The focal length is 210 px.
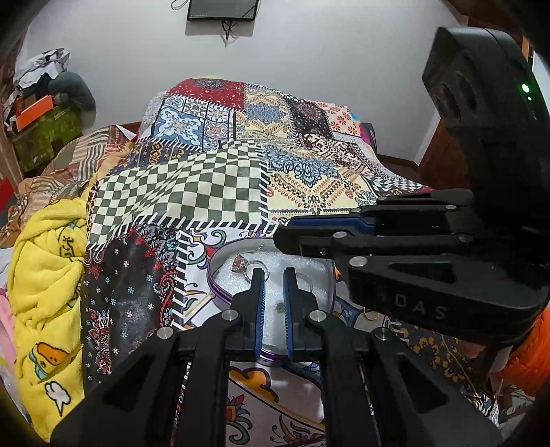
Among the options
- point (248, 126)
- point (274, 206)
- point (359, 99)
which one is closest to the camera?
point (274, 206)

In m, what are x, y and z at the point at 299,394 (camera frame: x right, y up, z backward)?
(0.016, -0.119, -0.109)

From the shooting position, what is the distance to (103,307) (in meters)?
0.16

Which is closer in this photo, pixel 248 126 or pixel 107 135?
pixel 248 126

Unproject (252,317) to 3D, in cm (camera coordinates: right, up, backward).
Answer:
(-1.0, -3.9, -8.0)

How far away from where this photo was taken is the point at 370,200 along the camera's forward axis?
10.91 inches

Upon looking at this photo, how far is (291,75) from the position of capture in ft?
3.83

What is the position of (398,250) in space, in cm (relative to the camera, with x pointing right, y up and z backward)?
(5.1, -1.2, -7.7)

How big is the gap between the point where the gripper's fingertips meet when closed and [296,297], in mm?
39

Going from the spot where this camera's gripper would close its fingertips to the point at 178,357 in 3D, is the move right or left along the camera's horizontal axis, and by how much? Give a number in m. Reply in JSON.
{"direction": "left", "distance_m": 0.035}

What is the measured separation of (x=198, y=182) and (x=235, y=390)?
0.20m

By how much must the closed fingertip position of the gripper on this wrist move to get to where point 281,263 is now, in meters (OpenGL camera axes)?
(0.005, 0.001, -0.040)

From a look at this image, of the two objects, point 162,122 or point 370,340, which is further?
point 162,122

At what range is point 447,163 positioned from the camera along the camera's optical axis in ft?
4.78

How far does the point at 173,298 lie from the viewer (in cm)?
15.1

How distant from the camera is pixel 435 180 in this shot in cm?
163.7

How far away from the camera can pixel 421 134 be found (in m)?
1.68

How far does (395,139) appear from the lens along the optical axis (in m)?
1.69

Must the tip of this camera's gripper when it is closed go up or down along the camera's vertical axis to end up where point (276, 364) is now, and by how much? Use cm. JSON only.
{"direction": "down", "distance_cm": 6.7}

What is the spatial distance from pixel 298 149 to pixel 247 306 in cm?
37.4

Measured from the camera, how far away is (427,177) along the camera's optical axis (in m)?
1.74

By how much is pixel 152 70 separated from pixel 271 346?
4.967 ft

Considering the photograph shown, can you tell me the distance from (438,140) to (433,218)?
2.25m

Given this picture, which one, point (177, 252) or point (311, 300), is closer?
point (311, 300)

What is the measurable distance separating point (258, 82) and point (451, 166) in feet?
5.93

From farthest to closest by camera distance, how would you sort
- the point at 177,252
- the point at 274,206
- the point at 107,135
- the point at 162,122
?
1. the point at 107,135
2. the point at 162,122
3. the point at 274,206
4. the point at 177,252

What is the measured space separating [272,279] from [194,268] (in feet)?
0.23
